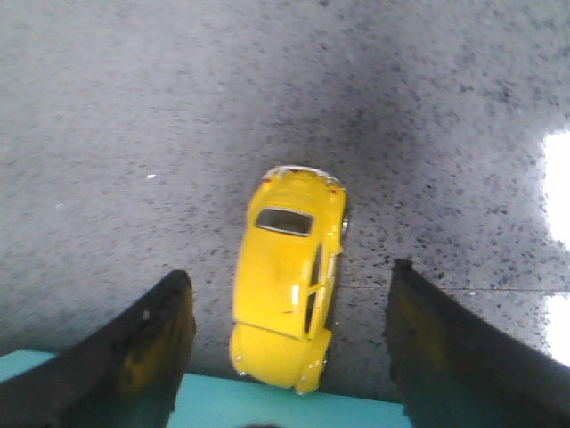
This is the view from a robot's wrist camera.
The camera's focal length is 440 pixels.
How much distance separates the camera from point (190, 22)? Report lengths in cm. 23.3 cm
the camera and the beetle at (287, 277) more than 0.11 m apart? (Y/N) Y
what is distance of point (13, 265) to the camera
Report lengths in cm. 29.5 cm
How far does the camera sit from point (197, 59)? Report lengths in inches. 9.2 in
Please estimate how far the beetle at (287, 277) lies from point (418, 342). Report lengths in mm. 98 mm
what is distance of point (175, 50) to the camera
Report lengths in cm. 23.8 cm
